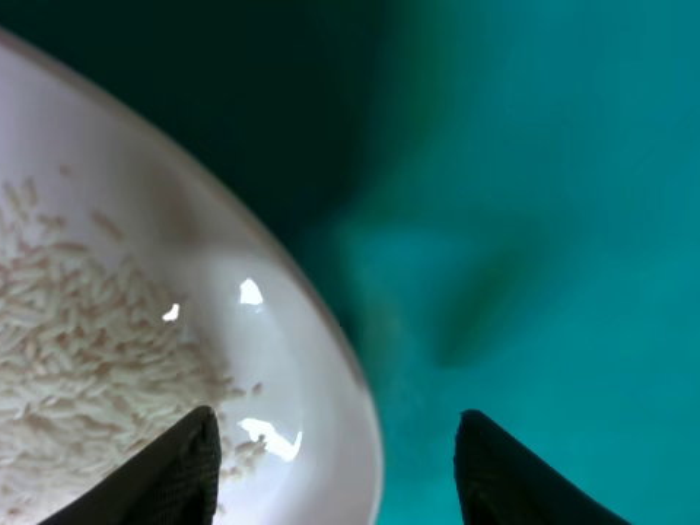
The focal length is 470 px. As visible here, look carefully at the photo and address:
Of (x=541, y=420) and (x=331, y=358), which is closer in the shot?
(x=331, y=358)

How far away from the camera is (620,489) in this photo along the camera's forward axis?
143mm

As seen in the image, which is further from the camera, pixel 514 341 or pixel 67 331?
pixel 514 341

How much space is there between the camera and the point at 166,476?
0.221 feet

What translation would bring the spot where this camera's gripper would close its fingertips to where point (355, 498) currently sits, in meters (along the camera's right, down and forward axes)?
(0.004, 0.020, 0.015)

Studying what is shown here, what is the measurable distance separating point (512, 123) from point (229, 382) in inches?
2.82

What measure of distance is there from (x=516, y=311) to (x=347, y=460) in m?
0.050

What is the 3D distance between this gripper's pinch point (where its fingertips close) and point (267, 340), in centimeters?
2.4

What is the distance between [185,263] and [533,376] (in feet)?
0.280

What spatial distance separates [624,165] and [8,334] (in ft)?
0.379

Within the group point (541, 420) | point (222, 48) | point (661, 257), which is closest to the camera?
point (222, 48)

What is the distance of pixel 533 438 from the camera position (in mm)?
127

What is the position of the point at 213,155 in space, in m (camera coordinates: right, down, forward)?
(-0.024, -0.019, 0.081)

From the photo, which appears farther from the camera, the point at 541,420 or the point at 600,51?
the point at 541,420

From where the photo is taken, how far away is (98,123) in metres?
0.069

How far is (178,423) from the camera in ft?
0.272

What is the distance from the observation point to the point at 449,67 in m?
0.078

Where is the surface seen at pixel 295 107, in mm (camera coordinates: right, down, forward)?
(-9, -26, 79)

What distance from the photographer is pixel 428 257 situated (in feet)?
0.315

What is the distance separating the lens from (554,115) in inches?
3.28

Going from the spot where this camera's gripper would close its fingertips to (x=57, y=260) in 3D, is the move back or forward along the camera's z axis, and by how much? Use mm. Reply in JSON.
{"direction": "back", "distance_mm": 19}

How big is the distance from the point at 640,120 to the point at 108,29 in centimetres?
9.0

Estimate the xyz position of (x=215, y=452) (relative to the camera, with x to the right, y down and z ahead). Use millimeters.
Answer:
(-27, 38, 93)

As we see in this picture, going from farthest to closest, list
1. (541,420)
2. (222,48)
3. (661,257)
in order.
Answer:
(541,420) → (661,257) → (222,48)

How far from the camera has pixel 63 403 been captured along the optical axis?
8.7 cm

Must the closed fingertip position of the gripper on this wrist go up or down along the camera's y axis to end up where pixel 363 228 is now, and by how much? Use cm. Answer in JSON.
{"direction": "up", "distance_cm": 4.1}
